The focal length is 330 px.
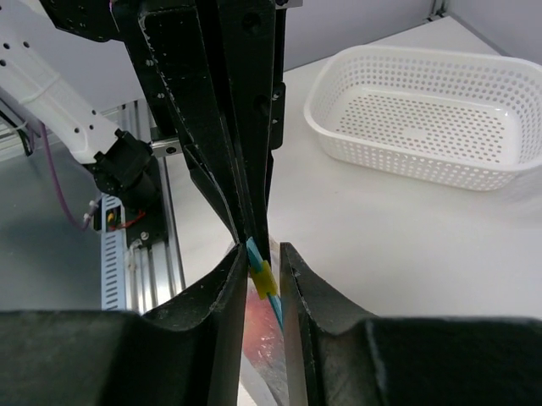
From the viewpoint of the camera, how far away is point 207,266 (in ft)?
1.695

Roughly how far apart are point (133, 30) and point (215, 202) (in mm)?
91

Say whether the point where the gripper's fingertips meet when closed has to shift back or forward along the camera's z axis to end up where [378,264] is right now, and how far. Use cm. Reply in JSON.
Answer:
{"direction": "forward", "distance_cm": 32.0}

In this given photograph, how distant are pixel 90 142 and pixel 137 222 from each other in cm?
16.8

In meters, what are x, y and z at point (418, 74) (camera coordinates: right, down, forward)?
(0.270, -0.241, 0.601)

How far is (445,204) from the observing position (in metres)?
0.500

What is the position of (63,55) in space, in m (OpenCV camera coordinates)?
(-0.419, -0.305, 0.664)

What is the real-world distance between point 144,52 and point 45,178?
699 mm

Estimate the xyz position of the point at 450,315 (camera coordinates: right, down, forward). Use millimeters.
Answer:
(228, 138, 416)

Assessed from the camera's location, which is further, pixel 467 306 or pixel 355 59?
pixel 355 59

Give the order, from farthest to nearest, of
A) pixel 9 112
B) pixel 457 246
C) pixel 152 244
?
pixel 9 112 > pixel 152 244 > pixel 457 246

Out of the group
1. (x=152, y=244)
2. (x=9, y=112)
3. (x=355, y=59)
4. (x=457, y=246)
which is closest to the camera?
(x=457, y=246)

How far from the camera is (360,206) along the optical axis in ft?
1.718

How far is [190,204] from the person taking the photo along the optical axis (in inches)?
23.20

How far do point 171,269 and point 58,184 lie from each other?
34.8cm

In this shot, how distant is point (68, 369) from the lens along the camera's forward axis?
0.101ft

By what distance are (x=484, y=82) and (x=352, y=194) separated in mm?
302

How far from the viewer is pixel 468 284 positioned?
43.2cm

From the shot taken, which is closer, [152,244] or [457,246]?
[457,246]

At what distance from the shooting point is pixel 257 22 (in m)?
0.127

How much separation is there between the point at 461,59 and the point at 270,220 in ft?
1.382

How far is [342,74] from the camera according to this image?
24.71 inches

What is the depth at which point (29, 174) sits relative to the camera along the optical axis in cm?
71.2

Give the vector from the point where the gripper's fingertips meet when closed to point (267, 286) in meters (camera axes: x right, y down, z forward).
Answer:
(0.002, 0.017, 0.006)

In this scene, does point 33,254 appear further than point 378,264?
Yes

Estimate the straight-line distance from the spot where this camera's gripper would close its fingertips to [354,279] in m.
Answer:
0.346

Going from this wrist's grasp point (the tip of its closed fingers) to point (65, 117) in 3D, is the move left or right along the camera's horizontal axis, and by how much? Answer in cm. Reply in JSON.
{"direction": "left", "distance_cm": 26.4}
